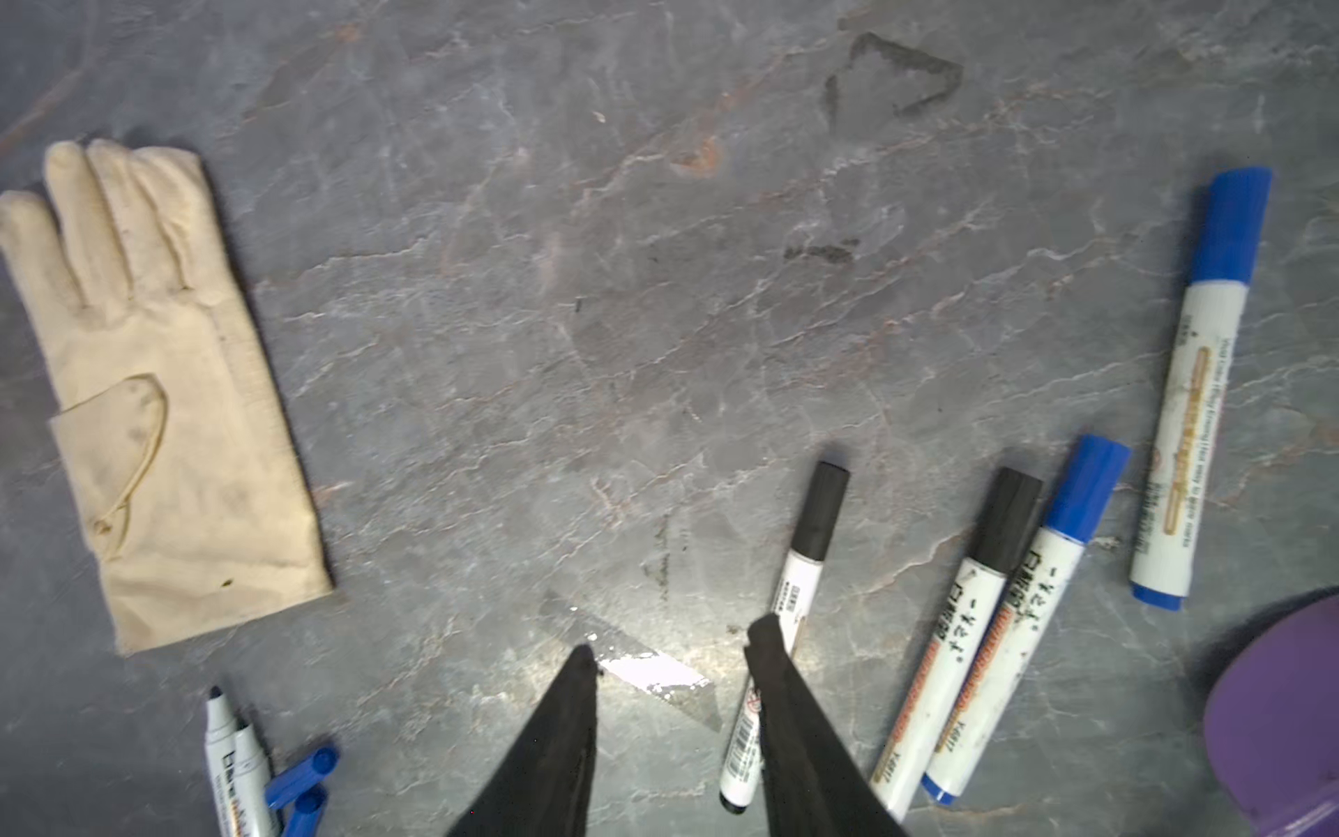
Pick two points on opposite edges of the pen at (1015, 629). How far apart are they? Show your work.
Physical size ≈ 13.4 cm
Edges: (933, 796), (1110, 440)
Size in pixels = √((1110 - 933)² + (796 - 440)²) = 398 px
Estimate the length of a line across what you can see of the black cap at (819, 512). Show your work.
Physical size ≈ 3.4 cm
Edges: (805, 556), (835, 465)
Size in pixels = √((835 - 805)² + (556 - 465)²) = 96 px
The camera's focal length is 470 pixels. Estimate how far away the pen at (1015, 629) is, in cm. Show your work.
Depth = focal length · physical size / size in pixels = 470 · 13.4 / 398 = 15.8 cm
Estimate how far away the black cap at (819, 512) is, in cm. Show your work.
Depth = focal length · physical size / size in pixels = 470 · 3.4 / 96 = 16.6 cm
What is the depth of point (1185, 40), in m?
0.160
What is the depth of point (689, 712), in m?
0.202
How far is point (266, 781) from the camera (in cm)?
24.0
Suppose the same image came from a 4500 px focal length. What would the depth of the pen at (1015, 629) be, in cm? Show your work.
Depth = focal length · physical size / size in pixels = 4500 · 13.4 / 398 = 151.5 cm
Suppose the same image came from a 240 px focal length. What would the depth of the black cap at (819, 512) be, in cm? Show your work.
Depth = focal length · physical size / size in pixels = 240 · 3.4 / 96 = 8.5 cm
